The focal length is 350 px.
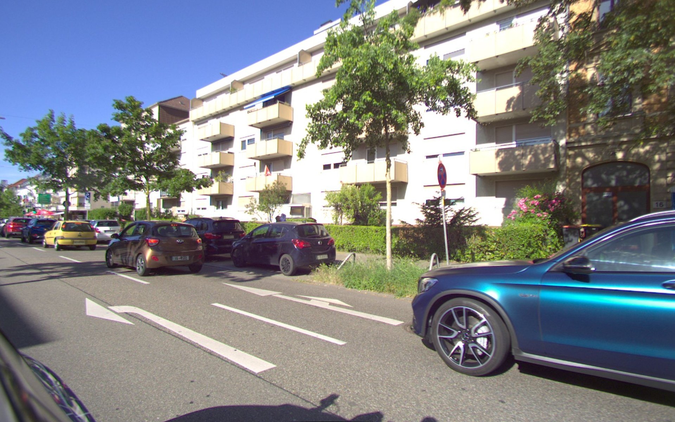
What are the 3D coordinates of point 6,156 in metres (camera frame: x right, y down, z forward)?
(-24.70, -3.90, 26.57)

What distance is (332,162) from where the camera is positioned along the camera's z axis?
25.3 meters

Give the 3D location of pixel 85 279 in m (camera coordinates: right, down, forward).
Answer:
(-6.08, 1.66, 8.62)

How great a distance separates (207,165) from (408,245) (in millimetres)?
26091

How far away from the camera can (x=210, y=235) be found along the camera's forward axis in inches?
490

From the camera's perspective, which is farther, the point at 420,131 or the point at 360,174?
the point at 360,174

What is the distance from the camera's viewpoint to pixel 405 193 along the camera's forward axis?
2124 centimetres

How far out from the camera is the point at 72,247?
16764 millimetres

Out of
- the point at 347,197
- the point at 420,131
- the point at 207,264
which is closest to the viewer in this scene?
the point at 420,131

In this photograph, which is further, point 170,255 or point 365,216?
point 365,216

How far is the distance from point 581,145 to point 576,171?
44.0 inches

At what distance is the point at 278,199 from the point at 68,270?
11712mm

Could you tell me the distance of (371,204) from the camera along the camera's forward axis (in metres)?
20.2

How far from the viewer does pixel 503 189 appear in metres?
17.7

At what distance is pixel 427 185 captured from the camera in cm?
2034

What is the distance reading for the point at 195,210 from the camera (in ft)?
126

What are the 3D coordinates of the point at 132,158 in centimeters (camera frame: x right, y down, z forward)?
(-954, -237, 1677)

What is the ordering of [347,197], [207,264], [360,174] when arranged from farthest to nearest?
[360,174], [347,197], [207,264]

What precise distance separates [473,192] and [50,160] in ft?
98.5

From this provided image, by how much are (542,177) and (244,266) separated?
14.1 meters

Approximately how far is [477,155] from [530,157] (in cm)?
227

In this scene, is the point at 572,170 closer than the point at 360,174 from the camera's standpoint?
Yes

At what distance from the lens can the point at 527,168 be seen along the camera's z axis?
15469 mm
